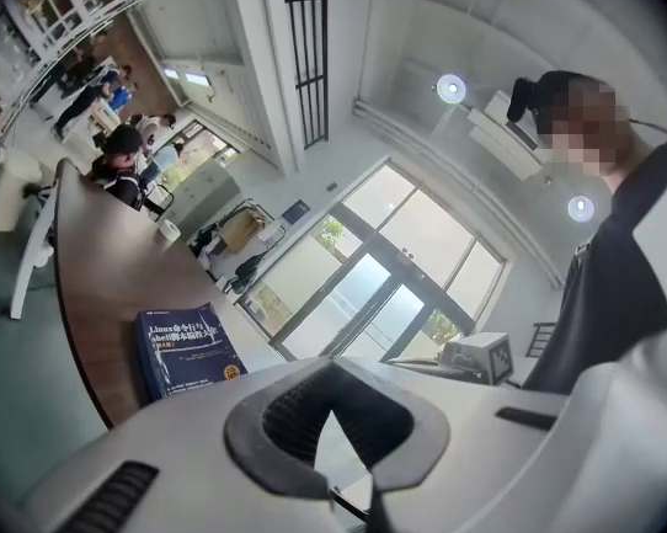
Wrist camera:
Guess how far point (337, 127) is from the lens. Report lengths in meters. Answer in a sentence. I'd estimate 3.58 m.
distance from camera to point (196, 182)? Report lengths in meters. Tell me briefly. Looks like 2.70 m.
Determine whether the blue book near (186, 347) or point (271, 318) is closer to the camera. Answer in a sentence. Pretty sure it's the blue book near (186, 347).
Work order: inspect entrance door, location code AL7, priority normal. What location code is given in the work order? The location code is AL7.
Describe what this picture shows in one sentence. A tilted wide-angle view shows a bright indoor workspace with a thick book on a brown table, large glass doors, and several people, one of them close by on the right with a blurred face.
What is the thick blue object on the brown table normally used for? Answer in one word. Reading
